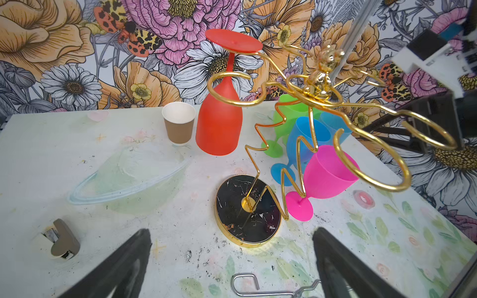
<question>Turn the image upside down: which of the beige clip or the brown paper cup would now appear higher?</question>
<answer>The beige clip</answer>
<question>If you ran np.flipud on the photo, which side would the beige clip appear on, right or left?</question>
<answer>Left</answer>
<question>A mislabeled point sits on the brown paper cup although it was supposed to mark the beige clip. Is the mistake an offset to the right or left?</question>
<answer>Right</answer>
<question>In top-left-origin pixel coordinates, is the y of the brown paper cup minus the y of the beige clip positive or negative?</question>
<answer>Negative</answer>
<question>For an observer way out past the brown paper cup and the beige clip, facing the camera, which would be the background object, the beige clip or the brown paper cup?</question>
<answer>The beige clip</answer>
